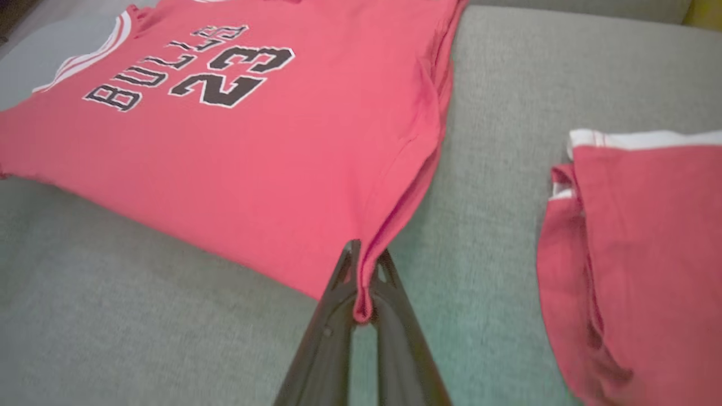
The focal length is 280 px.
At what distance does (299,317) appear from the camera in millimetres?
160

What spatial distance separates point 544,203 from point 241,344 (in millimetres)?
196

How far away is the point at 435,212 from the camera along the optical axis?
0.168 m

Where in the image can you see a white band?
(653, 140)

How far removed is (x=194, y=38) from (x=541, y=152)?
12.91 inches

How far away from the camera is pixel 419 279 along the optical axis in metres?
0.156

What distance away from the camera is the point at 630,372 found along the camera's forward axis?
0.100 m

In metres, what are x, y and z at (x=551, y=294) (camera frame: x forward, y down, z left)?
(0.141, 0.035, -0.098)

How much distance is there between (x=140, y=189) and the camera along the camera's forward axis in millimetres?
170

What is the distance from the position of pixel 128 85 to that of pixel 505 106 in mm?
304

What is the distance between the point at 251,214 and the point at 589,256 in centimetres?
16.7

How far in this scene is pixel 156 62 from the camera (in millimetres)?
249

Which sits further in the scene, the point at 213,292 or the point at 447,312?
the point at 213,292

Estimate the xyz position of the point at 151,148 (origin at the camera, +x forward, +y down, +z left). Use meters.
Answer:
(0.186, -0.053, 0.143)

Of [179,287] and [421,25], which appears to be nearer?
[179,287]

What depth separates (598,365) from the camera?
0.118 metres

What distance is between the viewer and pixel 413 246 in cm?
16.2

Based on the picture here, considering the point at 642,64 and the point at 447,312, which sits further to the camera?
the point at 642,64
